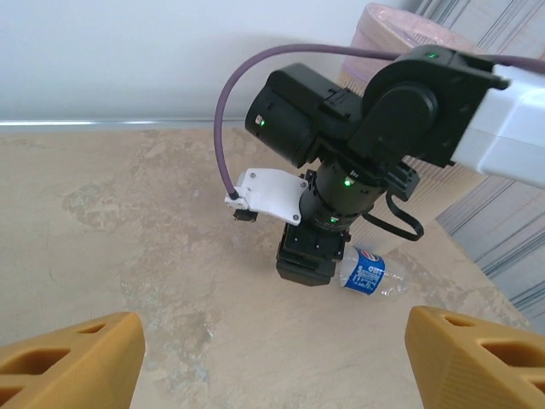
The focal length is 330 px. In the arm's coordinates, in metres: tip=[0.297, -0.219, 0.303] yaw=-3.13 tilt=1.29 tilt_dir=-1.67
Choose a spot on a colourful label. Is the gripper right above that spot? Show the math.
Colourful label: pixel (366, 277)
Spot straight below the gripper: below the picture
Offset right in the picture: about 0.232 m
Offset up in the picture: about 0.221 m
Picture right, in the arm's axes = (cos(yaw), sin(yaw)) = (cos(-3.13), sin(-3.13)) = (-1.000, -0.012)
Picture up, in the arm's axes = (-sin(yaw), cos(yaw)) = (0.012, -1.000)
Move = offset right * picture right + offset up * picture up = 0.232 * (-1.000, -0.012) + 0.221 * (0.012, -1.000) = (-0.229, -0.224) m
Goal = tip + move = (0.297, -0.219) + (-0.229, -0.224) = (0.068, -0.443) m
Distance to move = sqrt((-0.229)^2 + (-0.224)^2) = 0.320 m
Lined up (within 0.02 m)? 0.320 >= 0.02, so no
